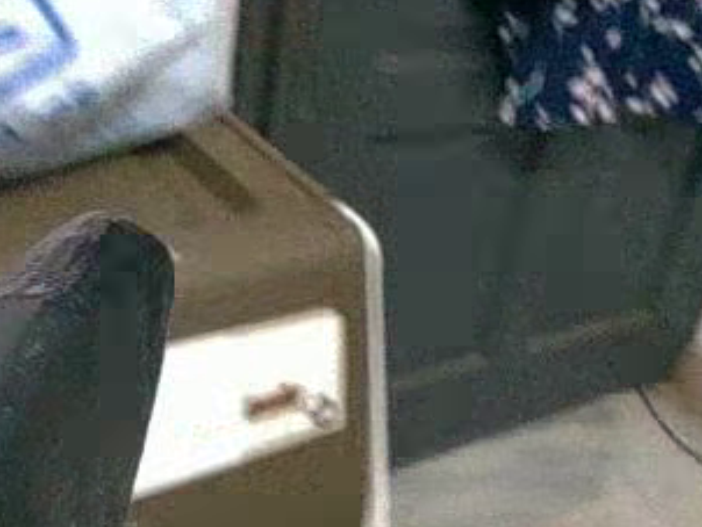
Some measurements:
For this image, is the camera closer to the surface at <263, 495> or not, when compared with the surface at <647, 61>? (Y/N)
Y
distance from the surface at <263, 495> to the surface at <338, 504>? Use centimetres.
4.2 centimetres
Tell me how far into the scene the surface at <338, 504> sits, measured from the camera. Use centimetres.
41.2 centimetres
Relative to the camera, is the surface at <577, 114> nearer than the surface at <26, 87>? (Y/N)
N
